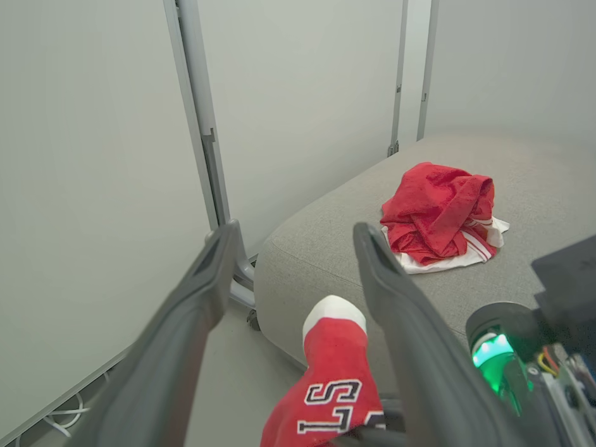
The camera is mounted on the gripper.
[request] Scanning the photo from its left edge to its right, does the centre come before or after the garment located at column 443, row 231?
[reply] Before.
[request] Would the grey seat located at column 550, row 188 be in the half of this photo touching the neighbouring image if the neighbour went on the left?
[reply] No.
